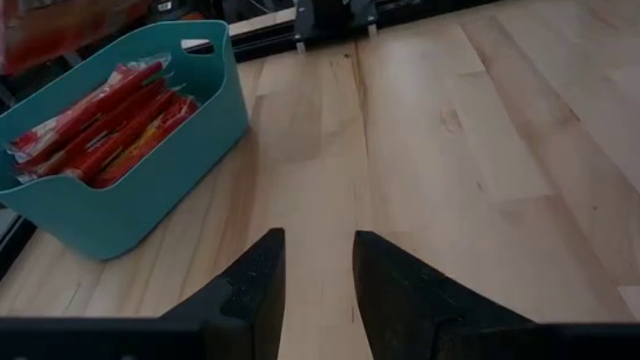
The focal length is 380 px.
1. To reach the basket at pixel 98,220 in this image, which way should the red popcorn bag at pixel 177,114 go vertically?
down
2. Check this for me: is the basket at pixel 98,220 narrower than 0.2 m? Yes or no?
No
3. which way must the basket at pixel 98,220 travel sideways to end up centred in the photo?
right
